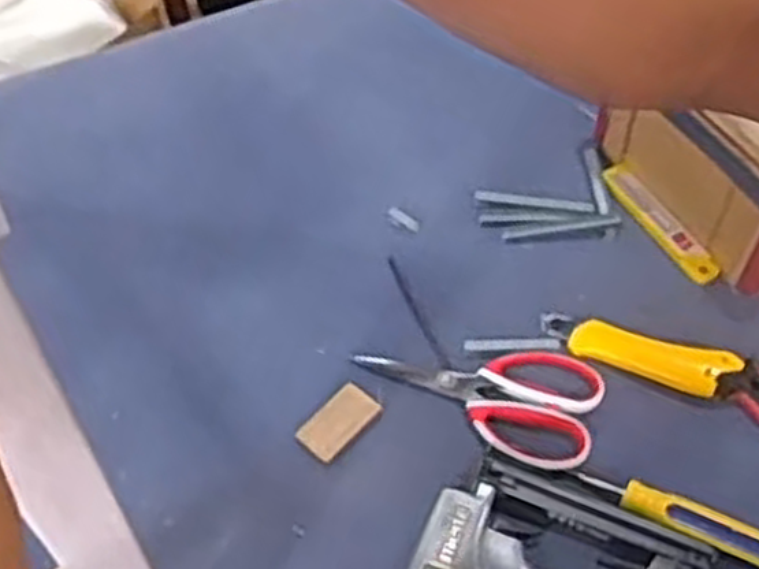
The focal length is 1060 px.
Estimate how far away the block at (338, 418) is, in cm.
79.8
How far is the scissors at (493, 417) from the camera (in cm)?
81.8
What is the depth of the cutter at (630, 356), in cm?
83.1
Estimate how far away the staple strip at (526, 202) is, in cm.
91.1
